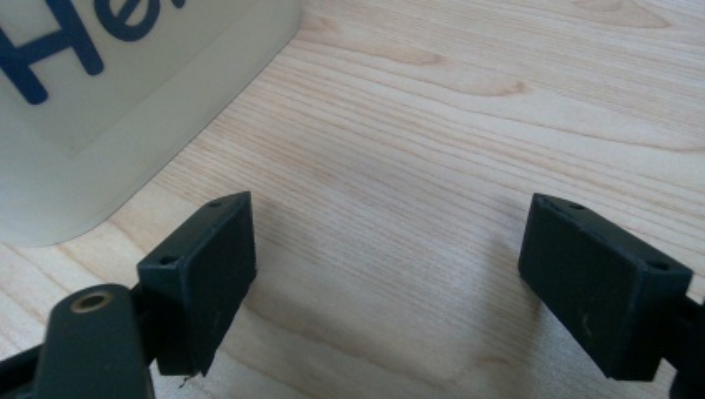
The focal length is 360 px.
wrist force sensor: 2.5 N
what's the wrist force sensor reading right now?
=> the wrist force sensor reads 2.5 N.
What distance is the tub at column 125, row 107 from the camera at (mm)?
=> 96
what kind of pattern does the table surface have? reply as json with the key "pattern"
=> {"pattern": "wood grain"}
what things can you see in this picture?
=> there's a pale container with dark blue lettering, a light wooden surface and two black gripper fingers.
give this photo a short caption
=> open gripper over a tabletop
Estimate the distance between the camera and the spot at column 632, row 251. Report lengths in mm.
=> 63
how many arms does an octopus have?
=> an octopus has eight arms.
